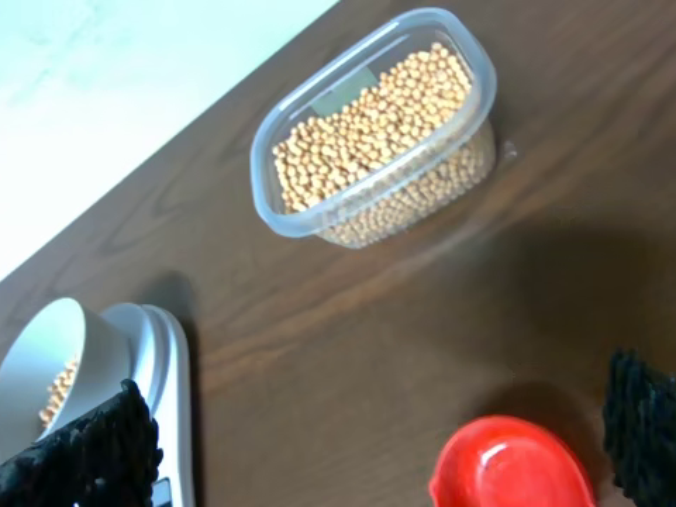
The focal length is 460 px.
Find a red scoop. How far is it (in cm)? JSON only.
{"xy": [506, 465], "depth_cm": 20.6}
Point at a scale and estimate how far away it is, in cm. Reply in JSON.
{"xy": [147, 323], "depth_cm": 35.9}
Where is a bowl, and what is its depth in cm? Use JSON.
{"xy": [65, 335], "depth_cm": 37.2}
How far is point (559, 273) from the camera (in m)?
0.242
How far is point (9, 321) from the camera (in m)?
0.596
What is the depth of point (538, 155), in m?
0.279
